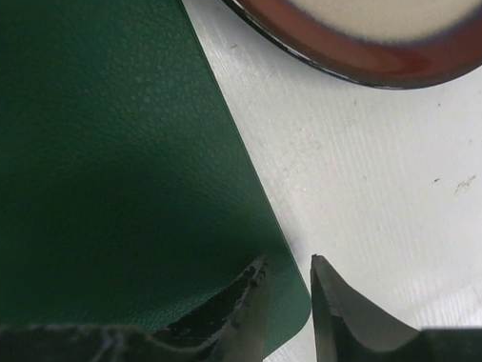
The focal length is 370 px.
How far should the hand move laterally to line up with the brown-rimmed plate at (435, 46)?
6 centimeters to the right
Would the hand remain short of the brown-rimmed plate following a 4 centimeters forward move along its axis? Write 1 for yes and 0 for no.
1
